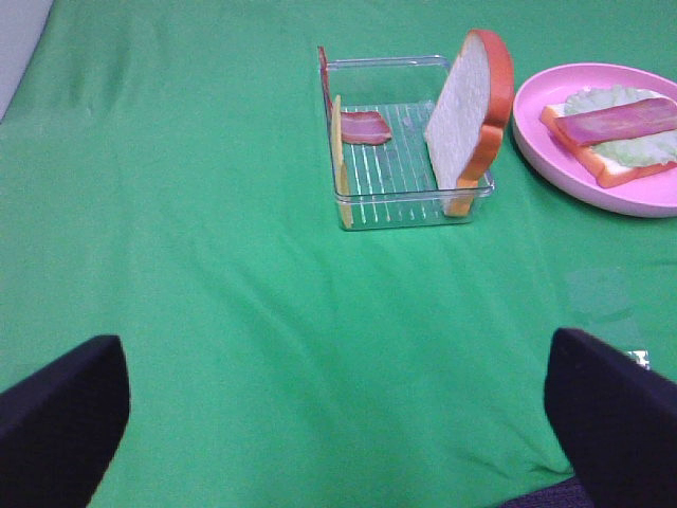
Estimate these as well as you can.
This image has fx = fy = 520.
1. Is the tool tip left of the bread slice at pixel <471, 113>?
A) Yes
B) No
A) Yes
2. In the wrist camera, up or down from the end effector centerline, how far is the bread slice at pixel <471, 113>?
Up: 1.1 cm
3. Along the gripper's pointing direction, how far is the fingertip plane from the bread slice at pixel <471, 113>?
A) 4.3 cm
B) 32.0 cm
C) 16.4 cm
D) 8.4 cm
B) 32.0 cm
